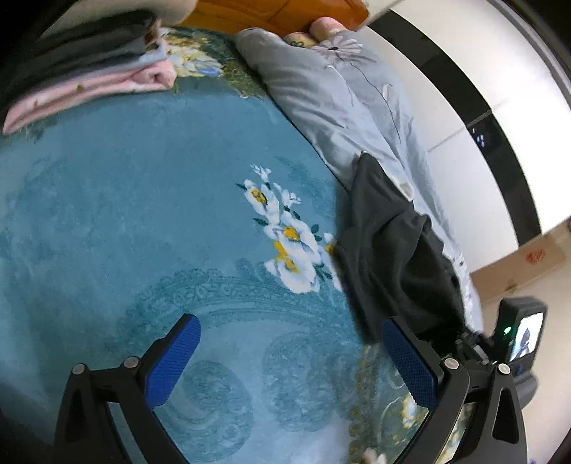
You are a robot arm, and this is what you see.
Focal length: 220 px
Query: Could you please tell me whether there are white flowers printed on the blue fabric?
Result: Yes, the blue fabric has white flowers printed on it.
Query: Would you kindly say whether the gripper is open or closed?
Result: The gripper is open.
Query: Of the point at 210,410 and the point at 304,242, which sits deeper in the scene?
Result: The point at 304,242 is further.
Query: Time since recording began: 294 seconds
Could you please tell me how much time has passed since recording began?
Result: 294 seconds have passed since recording began.
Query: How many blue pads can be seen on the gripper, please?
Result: Two blue pads.
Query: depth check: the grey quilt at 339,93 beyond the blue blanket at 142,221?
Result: yes
